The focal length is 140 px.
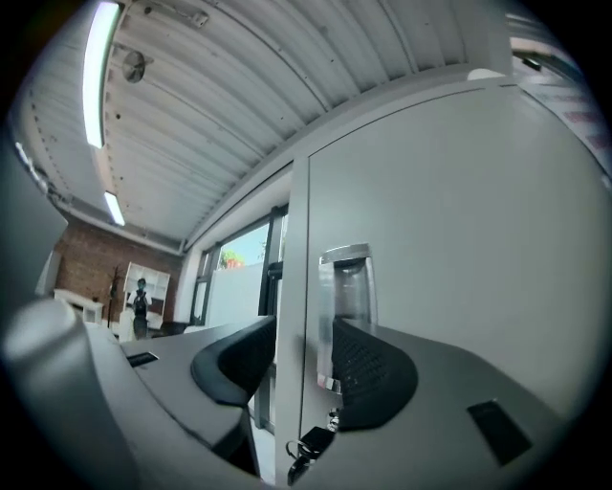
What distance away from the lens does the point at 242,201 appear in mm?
1500

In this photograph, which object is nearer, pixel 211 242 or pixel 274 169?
pixel 274 169

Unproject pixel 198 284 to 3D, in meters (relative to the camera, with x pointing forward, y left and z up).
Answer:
(2.682, 2.351, -0.866)

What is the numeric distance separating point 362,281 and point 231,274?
6.724ft

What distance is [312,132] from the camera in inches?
34.24

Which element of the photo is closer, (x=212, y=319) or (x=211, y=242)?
(x=212, y=319)

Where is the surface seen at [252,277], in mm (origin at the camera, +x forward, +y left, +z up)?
(1483, 570, -343)

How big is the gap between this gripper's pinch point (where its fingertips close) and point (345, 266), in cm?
5.3

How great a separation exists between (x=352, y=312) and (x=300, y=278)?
5.1cm

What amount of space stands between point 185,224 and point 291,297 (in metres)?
3.438

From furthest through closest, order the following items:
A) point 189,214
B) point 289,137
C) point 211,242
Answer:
1. point 211,242
2. point 189,214
3. point 289,137

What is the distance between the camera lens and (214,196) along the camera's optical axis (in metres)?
1.763

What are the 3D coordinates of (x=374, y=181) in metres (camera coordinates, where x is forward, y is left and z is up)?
(0.117, -0.061, 0.057)

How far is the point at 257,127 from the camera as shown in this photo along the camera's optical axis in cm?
97.6

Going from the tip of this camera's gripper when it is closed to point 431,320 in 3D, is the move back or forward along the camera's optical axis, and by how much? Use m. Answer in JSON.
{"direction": "back", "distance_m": 0.048}

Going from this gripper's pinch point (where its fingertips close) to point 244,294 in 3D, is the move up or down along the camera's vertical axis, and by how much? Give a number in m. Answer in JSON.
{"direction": "down", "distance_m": 0.489}

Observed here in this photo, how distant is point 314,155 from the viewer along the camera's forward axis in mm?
174

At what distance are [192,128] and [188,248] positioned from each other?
3290mm

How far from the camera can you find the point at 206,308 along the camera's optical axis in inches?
79.62

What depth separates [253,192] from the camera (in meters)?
1.375

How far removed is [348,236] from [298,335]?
0.301 feet

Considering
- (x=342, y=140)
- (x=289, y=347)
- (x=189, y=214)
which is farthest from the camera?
(x=189, y=214)

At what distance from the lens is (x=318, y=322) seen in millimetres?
100

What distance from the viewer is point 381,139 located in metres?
0.126

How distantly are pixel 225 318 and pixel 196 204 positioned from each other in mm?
1731

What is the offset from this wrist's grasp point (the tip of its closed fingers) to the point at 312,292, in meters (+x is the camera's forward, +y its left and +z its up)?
(0.006, -0.012, 0.015)
